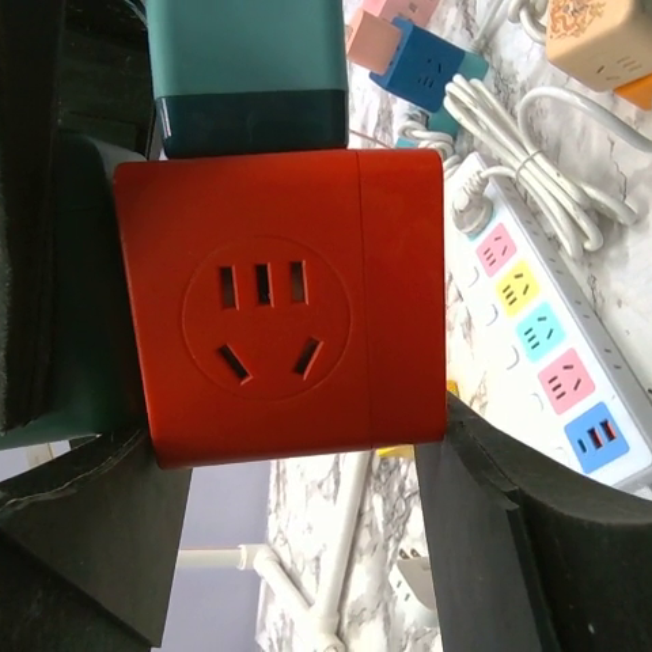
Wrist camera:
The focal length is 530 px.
Question: Would nudging the plug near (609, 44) a little to the left in the camera's view make the gap between the plug and the gripper larger or smaller?
A. smaller
B. larger
Answer: A.

Question: Setting something down next to the red-orange cube socket but not between the red-orange cube socket and the plug, which side of the red-orange cube socket should it go, left or right?
A. right
B. left
Answer: B.

Question: If the camera's far clipping plane were pulled steadily inward, which of the red-orange cube socket or the plug would get clipped first?
A. the plug
B. the red-orange cube socket
Answer: A.

